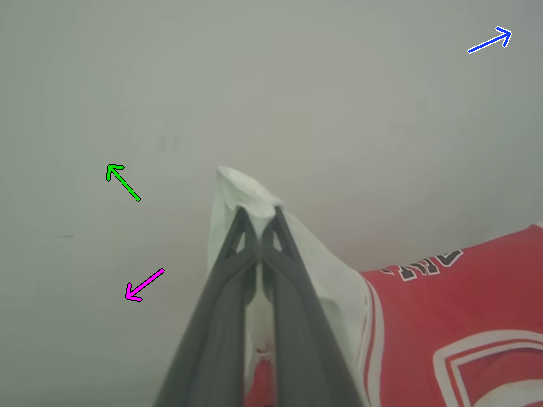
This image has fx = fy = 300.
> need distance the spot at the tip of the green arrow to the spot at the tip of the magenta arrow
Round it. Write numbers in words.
Eighteen centimetres
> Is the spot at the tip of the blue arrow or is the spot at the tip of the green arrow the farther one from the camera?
The spot at the tip of the blue arrow
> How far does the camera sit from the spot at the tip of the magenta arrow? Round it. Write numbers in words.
Thirty-eight centimetres
